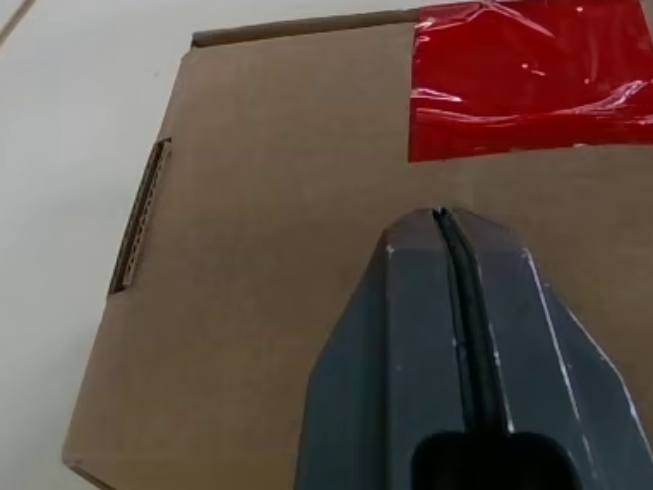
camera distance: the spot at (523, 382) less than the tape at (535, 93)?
Yep.
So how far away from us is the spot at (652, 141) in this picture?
10.2 cm.
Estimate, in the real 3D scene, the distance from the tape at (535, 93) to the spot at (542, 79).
0.3 cm.
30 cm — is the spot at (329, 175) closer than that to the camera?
Yep.
